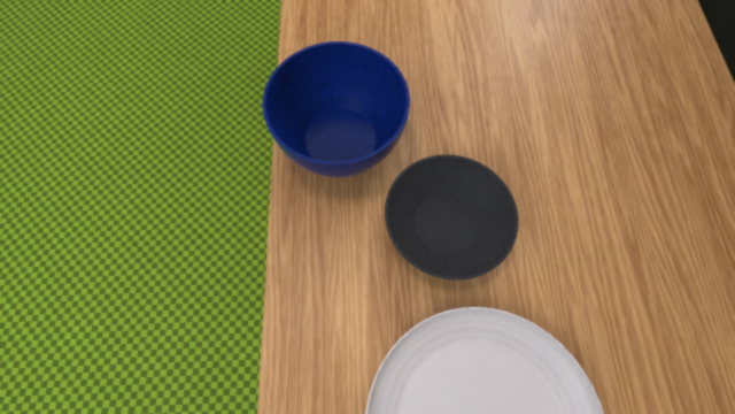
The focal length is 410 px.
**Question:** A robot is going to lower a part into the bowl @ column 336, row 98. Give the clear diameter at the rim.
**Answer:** 13.8 cm

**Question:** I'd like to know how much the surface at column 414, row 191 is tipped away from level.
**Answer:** 41 deg

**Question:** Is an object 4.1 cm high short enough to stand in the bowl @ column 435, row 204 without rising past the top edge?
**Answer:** no

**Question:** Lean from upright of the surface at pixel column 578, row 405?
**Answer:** 68 deg

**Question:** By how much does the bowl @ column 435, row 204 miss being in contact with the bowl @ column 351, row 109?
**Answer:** 2.2 cm

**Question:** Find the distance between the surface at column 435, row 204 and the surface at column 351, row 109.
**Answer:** 15.1 cm

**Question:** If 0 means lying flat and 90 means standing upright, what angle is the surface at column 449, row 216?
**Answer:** 0 deg

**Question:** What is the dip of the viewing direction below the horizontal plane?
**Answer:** 68 deg

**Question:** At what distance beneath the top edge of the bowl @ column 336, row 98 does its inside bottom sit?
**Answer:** 7.4 cm

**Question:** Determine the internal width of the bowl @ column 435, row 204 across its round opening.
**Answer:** 12.6 cm

